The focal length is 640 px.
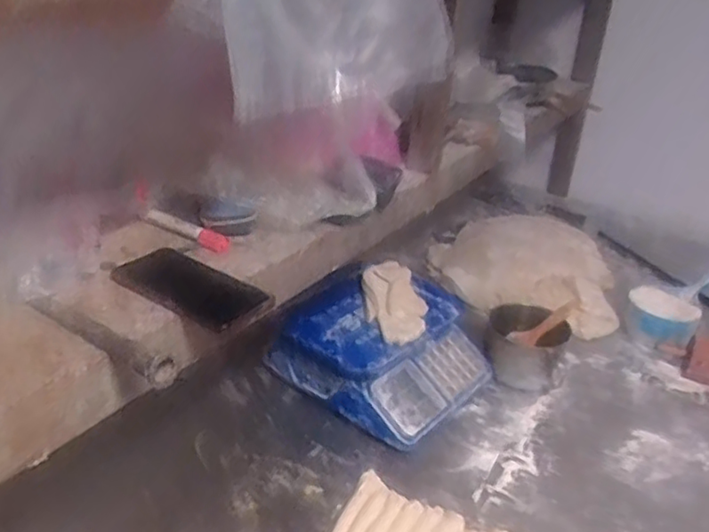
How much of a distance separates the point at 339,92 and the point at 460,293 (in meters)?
0.854

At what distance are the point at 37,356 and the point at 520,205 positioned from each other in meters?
1.763

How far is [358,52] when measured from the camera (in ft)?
2.168

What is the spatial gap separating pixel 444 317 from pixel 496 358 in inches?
4.60

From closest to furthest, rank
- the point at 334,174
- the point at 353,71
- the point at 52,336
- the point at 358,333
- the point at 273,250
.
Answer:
the point at 52,336
the point at 353,71
the point at 273,250
the point at 334,174
the point at 358,333

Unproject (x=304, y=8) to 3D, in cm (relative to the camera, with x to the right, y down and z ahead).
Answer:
(-4.8, -24.6, 61.5)

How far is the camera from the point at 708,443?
3.448ft

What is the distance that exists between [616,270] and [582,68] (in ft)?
2.115

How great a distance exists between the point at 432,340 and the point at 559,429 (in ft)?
0.828

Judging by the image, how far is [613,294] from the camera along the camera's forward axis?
4.515 ft

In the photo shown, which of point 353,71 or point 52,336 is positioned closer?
point 52,336

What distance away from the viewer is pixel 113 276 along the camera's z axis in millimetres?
670

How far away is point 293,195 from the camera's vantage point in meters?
0.808

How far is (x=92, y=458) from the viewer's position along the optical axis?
3.000ft

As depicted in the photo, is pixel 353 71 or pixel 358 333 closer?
pixel 353 71

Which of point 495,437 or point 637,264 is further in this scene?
point 637,264

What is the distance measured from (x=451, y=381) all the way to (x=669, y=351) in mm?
479

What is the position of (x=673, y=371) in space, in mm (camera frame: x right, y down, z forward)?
(608, 201, 1224)

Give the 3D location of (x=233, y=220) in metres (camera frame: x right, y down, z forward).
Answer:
(-0.145, -0.055, 0.772)

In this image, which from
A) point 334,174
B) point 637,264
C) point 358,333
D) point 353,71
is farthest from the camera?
point 637,264

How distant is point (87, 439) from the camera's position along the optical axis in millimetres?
938

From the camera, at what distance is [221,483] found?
2.914 ft

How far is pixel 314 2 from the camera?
621 mm
